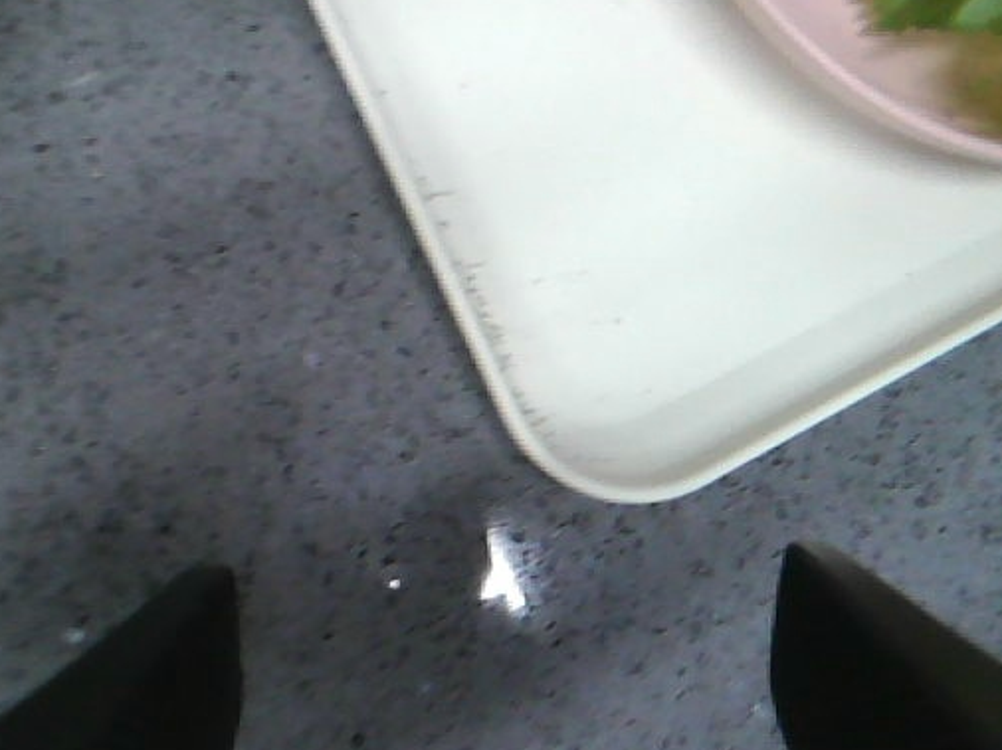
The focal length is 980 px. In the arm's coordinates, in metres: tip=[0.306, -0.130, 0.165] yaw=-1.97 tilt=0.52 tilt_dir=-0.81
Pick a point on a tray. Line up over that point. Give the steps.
Tray: at (686, 256)
Going straight down, the gripper lands at: (398, 554)
Offset right in the picture ≈ 0.065 m
Offset up in the picture ≈ 0.068 m
Picture right, in the arm's axes = (cos(yaw), sin(yaw)) = (cos(-1.97), sin(-1.97)) = (-0.389, -0.921)
Picture up, in the arm's axes = (-sin(yaw), cos(yaw)) = (0.921, -0.389)
Move = offset right × picture right + offset up × picture up = 0.065 × (-0.389, -0.921) + 0.068 × (0.921, -0.389) = (0.037, -0.086) m
Goal = tip + move = (0.306, -0.130) + (0.037, -0.086) = (0.343, -0.216) m
Distance to move = √(0.037² + (-0.086)²) = 0.094 m
Already lined up (within 0.02 m)? 0.094 ≥ 0.02, so no
